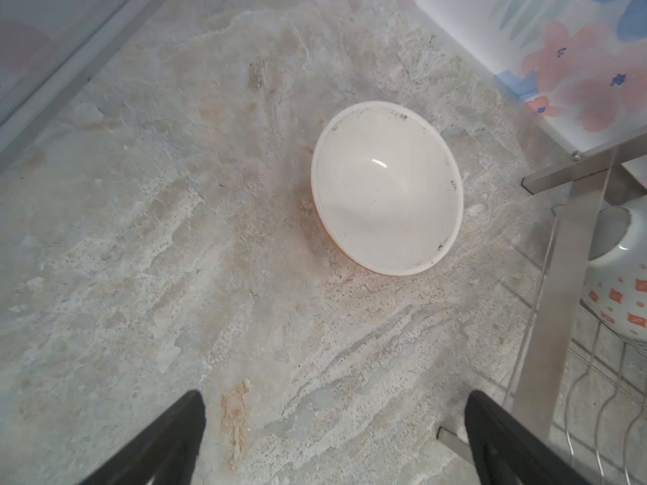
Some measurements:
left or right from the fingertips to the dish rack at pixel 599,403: Right
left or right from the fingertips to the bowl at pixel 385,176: Right
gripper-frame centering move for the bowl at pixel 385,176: 4.5 cm to the right / 3.4 cm up
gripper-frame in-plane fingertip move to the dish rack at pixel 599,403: 28.5 cm to the right / 18.3 cm down
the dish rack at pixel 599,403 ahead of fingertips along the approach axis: 12.7 cm
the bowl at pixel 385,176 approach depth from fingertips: 17.7 cm
